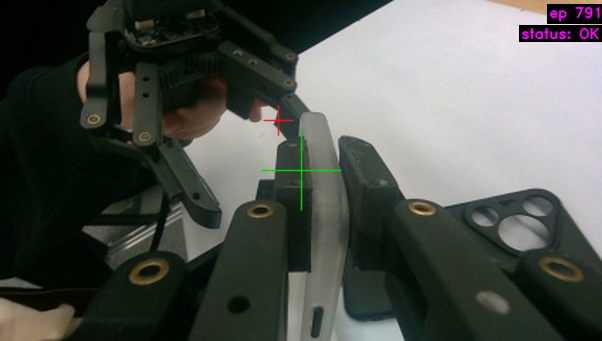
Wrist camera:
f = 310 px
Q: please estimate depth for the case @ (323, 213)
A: Approximately 87 millimeters
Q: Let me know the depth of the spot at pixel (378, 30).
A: Approximately 487 millimeters
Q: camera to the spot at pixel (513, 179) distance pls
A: Approximately 250 millimeters
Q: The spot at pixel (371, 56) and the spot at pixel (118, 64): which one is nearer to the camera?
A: The spot at pixel (118, 64)
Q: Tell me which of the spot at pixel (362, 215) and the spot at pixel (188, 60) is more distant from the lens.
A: The spot at pixel (188, 60)
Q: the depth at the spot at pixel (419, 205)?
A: Approximately 76 millimeters
